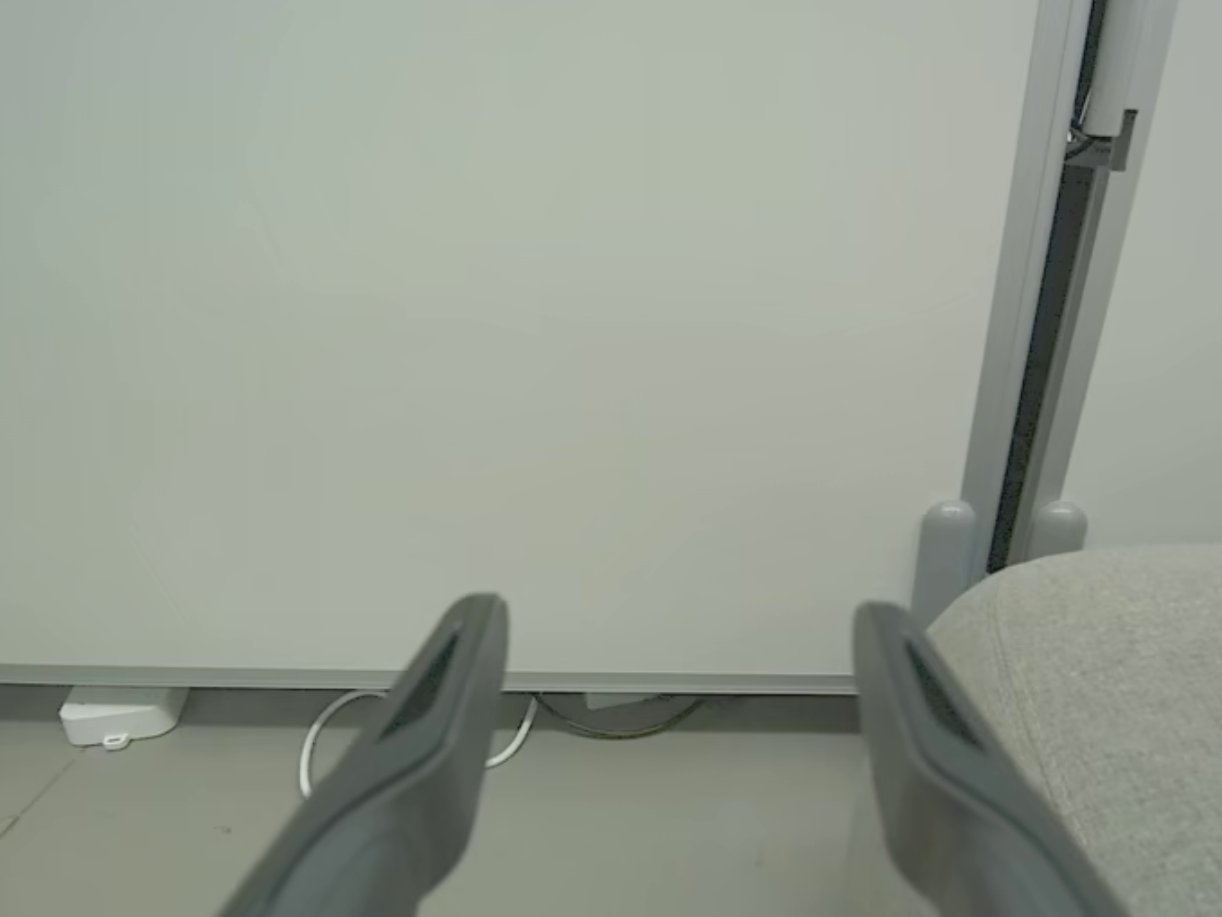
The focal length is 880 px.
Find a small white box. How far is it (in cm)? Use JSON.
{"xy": [108, 714], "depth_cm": 78.1}
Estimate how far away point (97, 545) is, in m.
0.693
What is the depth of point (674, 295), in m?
0.581
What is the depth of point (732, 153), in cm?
53.4
